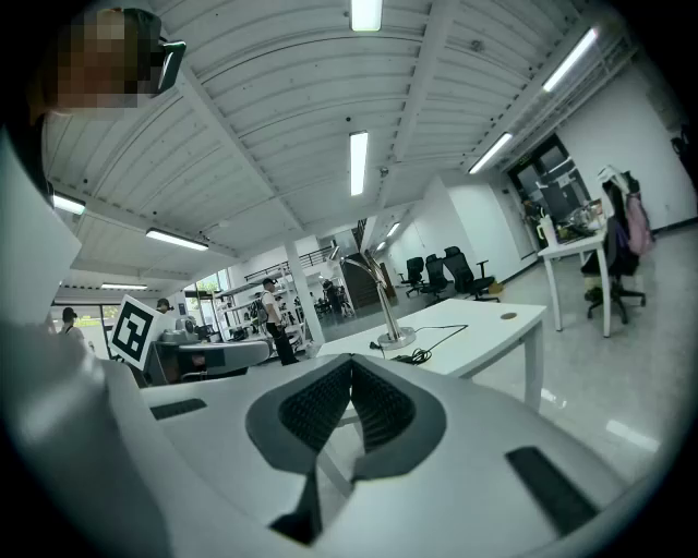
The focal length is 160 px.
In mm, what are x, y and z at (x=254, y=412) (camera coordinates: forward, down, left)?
(48, 53, 38)

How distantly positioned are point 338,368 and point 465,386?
6.8 cm

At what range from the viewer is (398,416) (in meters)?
0.06

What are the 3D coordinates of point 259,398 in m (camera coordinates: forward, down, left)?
(0.057, 0.053, 0.040)

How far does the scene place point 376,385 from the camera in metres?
0.08

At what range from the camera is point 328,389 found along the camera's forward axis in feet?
0.27

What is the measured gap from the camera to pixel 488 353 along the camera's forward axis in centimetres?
38.2

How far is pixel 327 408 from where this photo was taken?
0.258 ft

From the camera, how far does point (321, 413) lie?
0.07 metres

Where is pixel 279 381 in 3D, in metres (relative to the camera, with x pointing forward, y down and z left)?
(0.070, 0.052, 0.036)

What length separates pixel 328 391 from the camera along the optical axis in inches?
3.17

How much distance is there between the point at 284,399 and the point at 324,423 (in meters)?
0.04

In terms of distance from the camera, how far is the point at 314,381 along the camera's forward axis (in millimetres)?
72

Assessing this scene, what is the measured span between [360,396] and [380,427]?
0.081 feet

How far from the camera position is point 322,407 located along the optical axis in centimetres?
7.5
